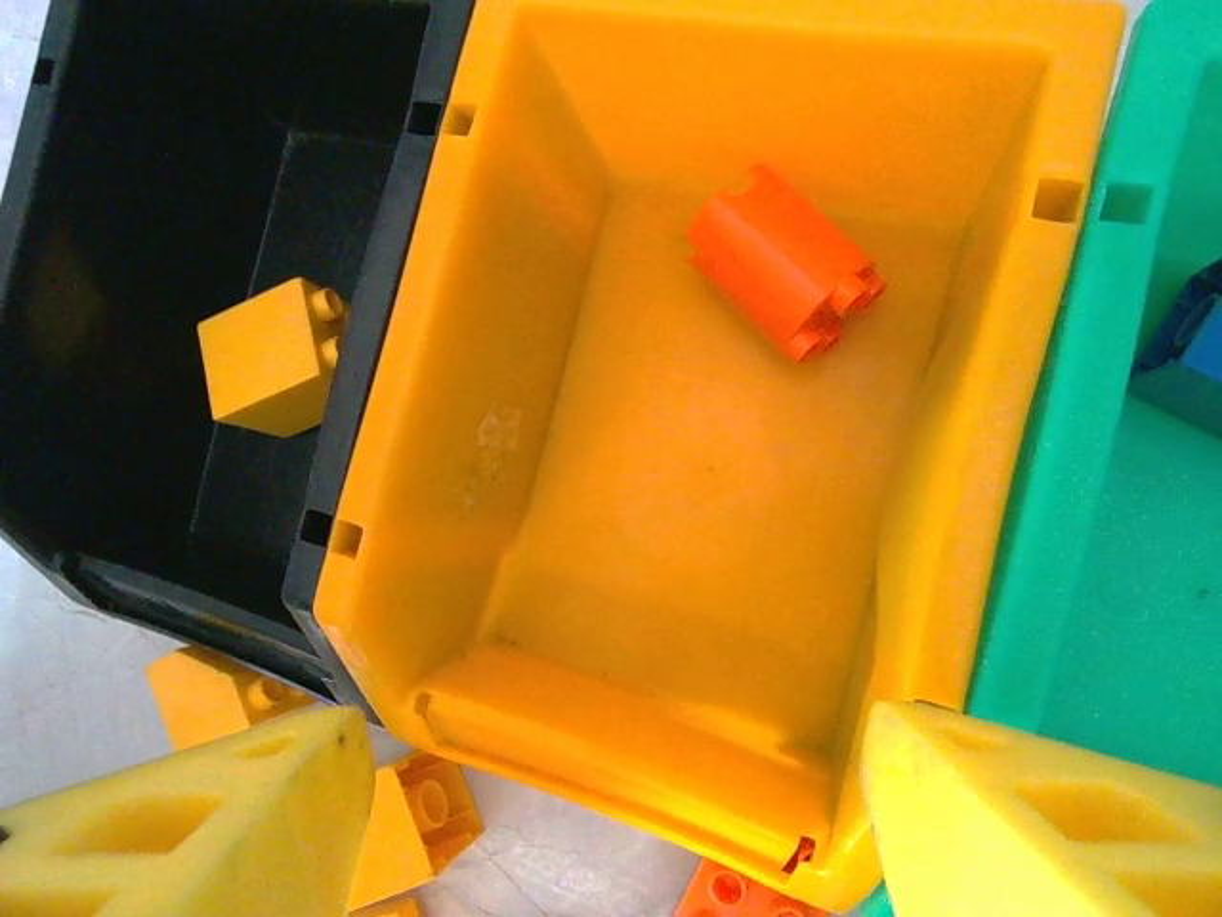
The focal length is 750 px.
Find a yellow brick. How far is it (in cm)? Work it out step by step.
Position in the image: (270, 348)
Edges: (249, 426), (279, 286)
Size in the image = √((279 − 249)² + (426 − 286)²) = 143 px
Physical size ≈ 4.3 cm
Depth = focal length × physical size ÷ size in the image = 750 × 4.3 ÷ 143 = 22.6 cm
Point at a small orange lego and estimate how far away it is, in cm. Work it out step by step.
Position in the image: (795, 276)
Edges: (739, 307), (824, 216)
Size in the image = √((824 − 739)² + (307 − 216)²) = 125 px
Physical size ≈ 2.9 cm
Depth = focal length × physical size ÷ size in the image = 750 × 2.9 ÷ 125 = 17.4 cm
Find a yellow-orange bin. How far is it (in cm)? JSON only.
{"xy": [642, 549], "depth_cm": 21.3}
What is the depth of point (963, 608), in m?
0.12
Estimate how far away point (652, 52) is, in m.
0.15
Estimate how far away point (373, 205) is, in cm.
24.8
